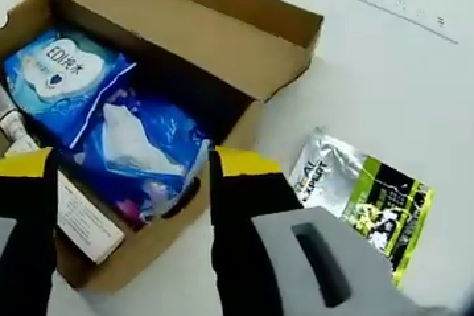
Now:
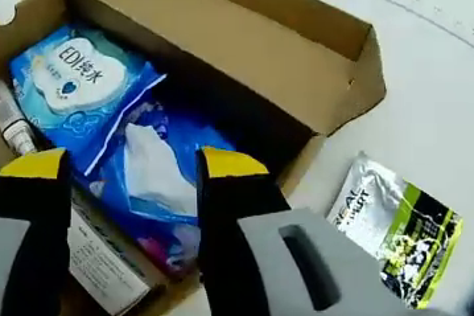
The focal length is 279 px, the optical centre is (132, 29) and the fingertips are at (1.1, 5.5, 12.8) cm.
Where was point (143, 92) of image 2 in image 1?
[116, 78]
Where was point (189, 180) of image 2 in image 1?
[155, 146]
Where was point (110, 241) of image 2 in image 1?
[91, 198]
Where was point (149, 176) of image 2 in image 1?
[123, 143]
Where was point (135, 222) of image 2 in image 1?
[111, 181]
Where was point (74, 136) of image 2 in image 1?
[61, 118]
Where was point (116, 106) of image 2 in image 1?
[95, 91]
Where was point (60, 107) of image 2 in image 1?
[48, 95]
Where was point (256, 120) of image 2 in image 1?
[209, 96]
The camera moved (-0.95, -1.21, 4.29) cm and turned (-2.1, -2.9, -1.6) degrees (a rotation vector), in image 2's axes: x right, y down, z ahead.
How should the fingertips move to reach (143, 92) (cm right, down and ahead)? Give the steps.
Match in image 1: (116, 78)
Lens distortion: small
Without the rotation = (116, 78) rotated by (2.1, 2.9, 1.6) degrees = (129, 67)
Disparity in y = 67 - 92 = -25 px
Pixels from centre = 67 - 29 = 38 px
Depth = (focal length * move down - pixels from centre * move ahead) / disparity = (279 * (-1.21) - 38 * 4.29) / (-25) = (-337.59 - 163.02) / (-25) = -500.61 / (-25) = 20.0 cm
Right of the camera = (x - centre x) * depth / focal length = (143 - 132) * 20.0 / 279 = 0.8 cm
Down from the camera = (y - centre y) * depth / focal length = (92 - 29) * 20.0 / 279 = 4.5 cm
From the fingertips = (right, down, depth) - fingertips = (0.8, 4.5, 20.0) - (1.1, 5.5, 12.8) = (-0.3, -1.0, 7.2) cm
Is that point where the fingertips would close? no
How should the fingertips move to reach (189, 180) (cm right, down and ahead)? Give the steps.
Match in image 1: (155, 146)
Lens distortion: too large to triangulate
Depth ~ 14.1 cm
Right of the camera ~ 3.3 cm
Down from the camera ~ 8.7 cm
From the fingertips = (right, down, depth) - fingertips = (3.3, 8.7, 14.1) - (1.1, 5.5, 12.8) = (2.2, 3.2, 1.3) cm
Is that point where the fingertips would close? no
